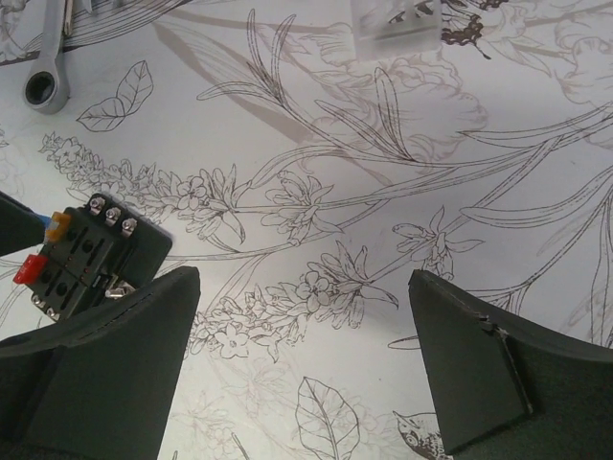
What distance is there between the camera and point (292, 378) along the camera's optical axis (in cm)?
20.8

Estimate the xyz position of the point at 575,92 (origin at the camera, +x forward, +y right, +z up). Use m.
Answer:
(0.200, 0.143, 0.075)

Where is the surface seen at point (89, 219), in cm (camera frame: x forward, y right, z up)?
(23.2, -13.7, 0.8)

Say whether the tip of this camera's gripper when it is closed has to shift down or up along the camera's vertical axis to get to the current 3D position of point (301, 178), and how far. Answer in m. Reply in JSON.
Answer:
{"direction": "up", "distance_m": 0.050}

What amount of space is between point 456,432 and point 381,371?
0.093 m

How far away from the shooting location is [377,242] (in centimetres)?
21.0

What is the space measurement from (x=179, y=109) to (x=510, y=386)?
248mm

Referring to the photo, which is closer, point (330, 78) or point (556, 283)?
point (556, 283)

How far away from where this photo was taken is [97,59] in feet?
0.915

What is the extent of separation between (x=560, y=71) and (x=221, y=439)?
10.92 inches

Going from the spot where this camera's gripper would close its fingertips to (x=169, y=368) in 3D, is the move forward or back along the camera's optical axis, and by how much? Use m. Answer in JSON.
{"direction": "back", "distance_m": 0.032}

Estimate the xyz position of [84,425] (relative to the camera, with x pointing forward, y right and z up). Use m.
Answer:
(0.071, -0.043, -0.037)

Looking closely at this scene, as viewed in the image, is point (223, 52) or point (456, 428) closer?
point (456, 428)

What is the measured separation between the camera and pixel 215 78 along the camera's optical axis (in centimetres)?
25.2

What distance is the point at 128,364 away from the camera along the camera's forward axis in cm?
8.9

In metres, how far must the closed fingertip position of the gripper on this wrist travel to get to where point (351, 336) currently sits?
0.074

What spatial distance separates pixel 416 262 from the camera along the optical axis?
0.204 metres

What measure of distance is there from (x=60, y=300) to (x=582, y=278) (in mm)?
288

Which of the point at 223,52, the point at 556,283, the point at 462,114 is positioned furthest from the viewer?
the point at 223,52

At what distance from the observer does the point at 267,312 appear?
0.713 feet

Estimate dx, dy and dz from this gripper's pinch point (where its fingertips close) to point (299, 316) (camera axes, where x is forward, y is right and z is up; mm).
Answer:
(64, 0, -30)

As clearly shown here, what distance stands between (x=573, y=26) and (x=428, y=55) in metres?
0.077

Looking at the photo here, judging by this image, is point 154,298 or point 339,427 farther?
point 339,427

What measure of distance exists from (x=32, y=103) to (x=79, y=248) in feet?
0.429

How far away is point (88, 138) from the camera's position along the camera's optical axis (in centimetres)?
26.8

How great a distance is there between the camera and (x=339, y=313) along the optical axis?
0.683 ft

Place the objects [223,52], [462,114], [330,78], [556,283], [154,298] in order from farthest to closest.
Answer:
[223,52], [330,78], [462,114], [556,283], [154,298]
